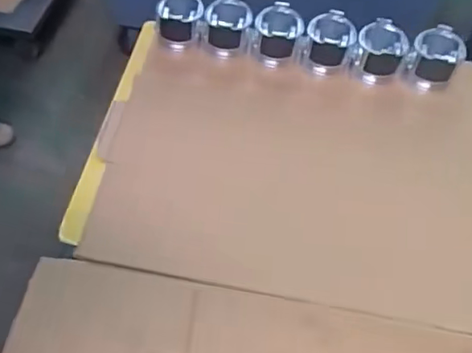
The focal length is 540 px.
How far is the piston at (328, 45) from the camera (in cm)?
97.0
